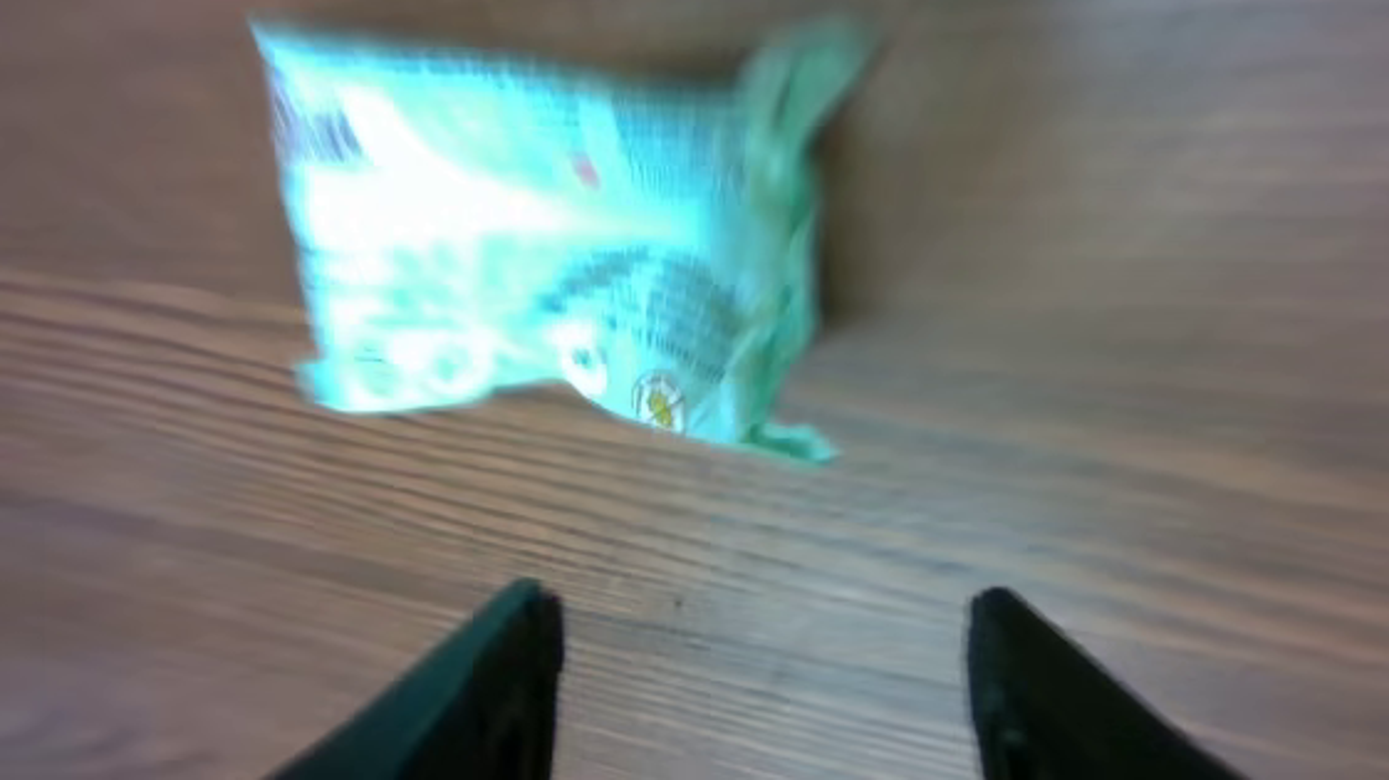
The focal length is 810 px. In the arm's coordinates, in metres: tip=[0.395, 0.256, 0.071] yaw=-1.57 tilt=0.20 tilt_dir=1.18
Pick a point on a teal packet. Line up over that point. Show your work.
Teal packet: at (555, 214)
Where the gripper would land: (856, 369)
Gap right in the image: about -0.052 m
Gap up in the image: about 0.035 m
Image right, in the arm's axes = (cos(yaw), sin(yaw)) = (cos(-1.57), sin(-1.57)) = (0.001, -1.000)
Image up, in the arm's axes = (-sin(yaw), cos(yaw)) = (1.000, 0.001)
Move = gap right * image right + gap up * image up = -0.052 * (0.001, -1.000) + 0.035 * (1.000, 0.001) = (0.035, 0.052) m
Goal = tip + move = (0.395, 0.256) + (0.035, 0.052) = (0.430, 0.308) m
Distance to move = sqrt(0.035^2 + 0.052^2) = 0.063 m
Already lined up (within 0.02 m)? 0.063 >= 0.02, so no
